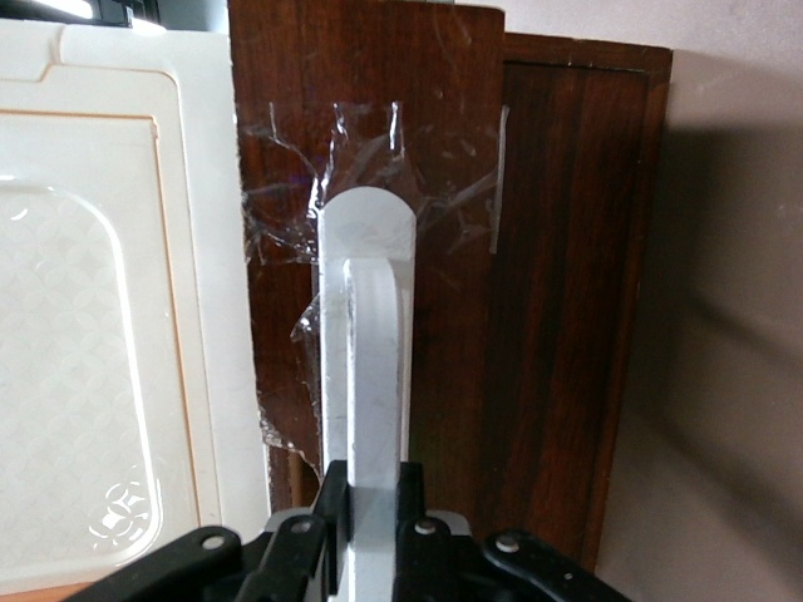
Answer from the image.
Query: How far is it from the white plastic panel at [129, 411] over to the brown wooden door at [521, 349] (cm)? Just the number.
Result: 21.9
